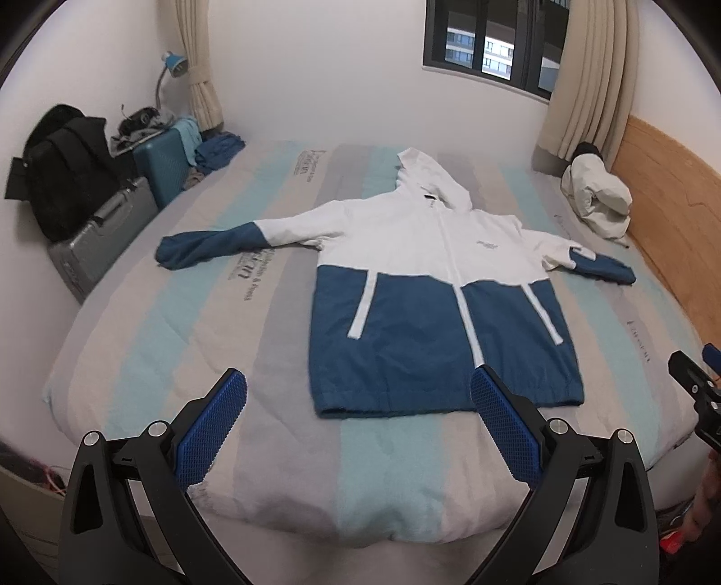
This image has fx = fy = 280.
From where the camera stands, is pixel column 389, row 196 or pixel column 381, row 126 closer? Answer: Pixel column 389, row 196
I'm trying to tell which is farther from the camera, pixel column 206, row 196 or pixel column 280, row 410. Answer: Pixel column 206, row 196
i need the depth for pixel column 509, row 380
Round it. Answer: ~37 cm
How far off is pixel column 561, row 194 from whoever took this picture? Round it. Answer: ~90 cm
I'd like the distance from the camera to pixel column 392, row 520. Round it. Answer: ~25 cm
